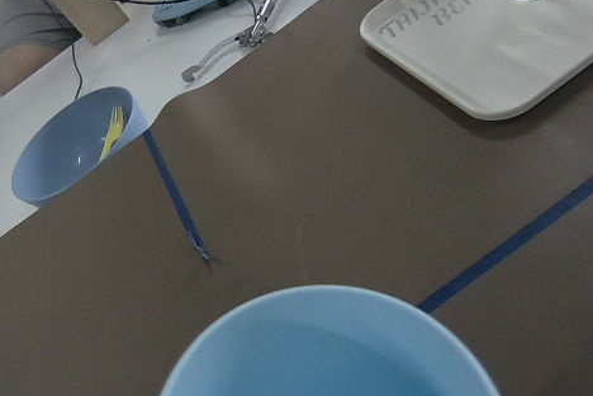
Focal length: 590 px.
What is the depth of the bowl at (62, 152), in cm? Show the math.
True size ≈ 19.3 cm
Opposite edges: (12, 188), (133, 98)
Size in the image = √((133 − 12)² + (188 − 98)²) = 151 px
Distance from the camera = focal length × true size / size in the image = 590 × 19.3 / 151 = 75.4 cm
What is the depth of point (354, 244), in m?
0.433
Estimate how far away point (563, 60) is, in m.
0.443
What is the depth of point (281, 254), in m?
0.459
